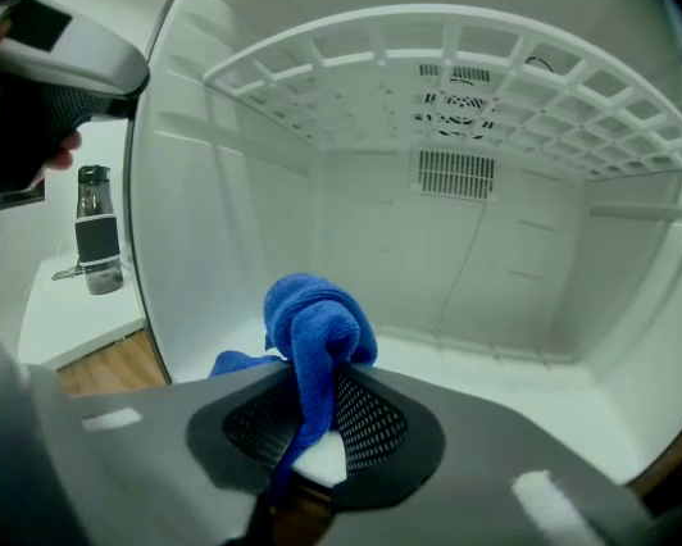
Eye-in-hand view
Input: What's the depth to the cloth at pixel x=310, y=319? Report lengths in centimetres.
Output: 9.7 centimetres.
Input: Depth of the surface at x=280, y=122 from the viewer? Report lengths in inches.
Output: 6.0 inches.
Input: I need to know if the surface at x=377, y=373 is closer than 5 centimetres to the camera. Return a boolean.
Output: False
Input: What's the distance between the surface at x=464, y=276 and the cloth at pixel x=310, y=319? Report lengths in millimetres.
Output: 211 millimetres.
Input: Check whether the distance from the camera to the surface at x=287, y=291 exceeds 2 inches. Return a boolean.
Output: True
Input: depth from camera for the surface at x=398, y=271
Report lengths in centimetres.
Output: 24.7 centimetres.
